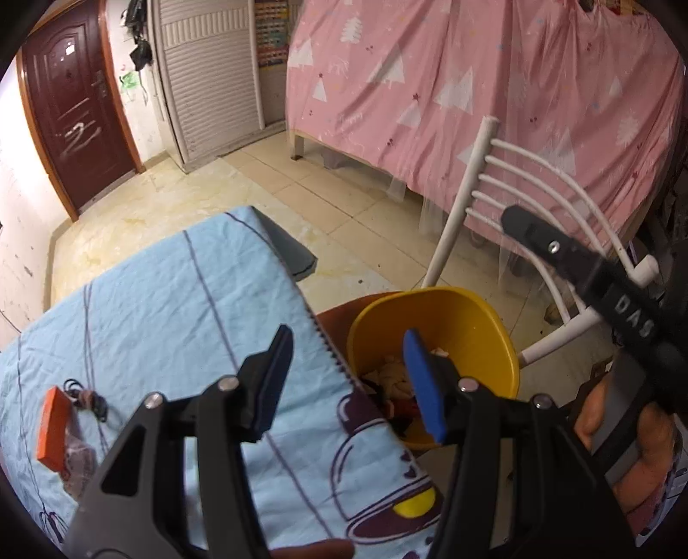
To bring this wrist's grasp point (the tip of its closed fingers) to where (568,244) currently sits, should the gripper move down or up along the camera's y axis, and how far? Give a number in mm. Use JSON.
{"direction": "up", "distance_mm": 48}

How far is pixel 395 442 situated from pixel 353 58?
1.502m

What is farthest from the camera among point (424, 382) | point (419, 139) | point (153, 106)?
point (153, 106)

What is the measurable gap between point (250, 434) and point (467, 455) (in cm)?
5.9

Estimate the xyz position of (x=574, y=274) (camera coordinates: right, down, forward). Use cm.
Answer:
(10.5, 0.1, 8.9)

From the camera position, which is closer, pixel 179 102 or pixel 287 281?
pixel 287 281

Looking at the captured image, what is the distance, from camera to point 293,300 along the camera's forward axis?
225mm

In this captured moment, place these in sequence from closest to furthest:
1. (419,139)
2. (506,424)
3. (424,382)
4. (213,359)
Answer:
(506,424) < (424,382) < (213,359) < (419,139)

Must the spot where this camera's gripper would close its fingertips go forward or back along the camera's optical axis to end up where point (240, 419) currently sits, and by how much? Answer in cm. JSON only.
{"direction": "back", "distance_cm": 6.7}

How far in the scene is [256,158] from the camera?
5.943 feet

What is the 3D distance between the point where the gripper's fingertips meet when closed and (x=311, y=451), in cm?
9.2

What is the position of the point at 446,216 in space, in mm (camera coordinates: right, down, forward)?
(477, -269, 1204)

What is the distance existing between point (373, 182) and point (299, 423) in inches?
63.89

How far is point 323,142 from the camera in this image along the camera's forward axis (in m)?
1.488

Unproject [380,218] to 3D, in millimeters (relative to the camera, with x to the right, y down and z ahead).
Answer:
(179, -289, 1419)

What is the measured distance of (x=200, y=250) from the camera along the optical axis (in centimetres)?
25.4

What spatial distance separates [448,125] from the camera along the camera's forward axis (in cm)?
96.9

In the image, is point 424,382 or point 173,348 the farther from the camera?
point 173,348

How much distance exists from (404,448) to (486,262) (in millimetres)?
1283

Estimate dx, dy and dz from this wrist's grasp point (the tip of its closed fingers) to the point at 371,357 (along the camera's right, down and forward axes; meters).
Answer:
(0.042, 0.116, 0.320)

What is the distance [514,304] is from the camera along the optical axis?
1095 millimetres

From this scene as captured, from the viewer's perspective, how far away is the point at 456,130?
955mm

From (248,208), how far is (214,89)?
1895mm

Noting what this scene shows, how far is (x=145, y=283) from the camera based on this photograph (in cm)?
22.5

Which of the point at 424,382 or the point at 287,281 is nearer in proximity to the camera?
the point at 424,382

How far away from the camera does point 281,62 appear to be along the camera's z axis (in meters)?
1.672

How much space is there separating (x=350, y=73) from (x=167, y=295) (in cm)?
138.8
